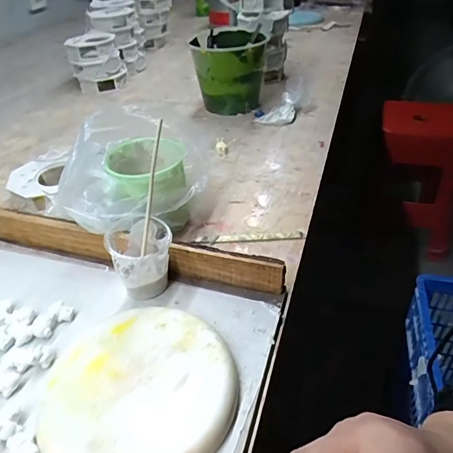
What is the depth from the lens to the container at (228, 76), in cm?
81.5
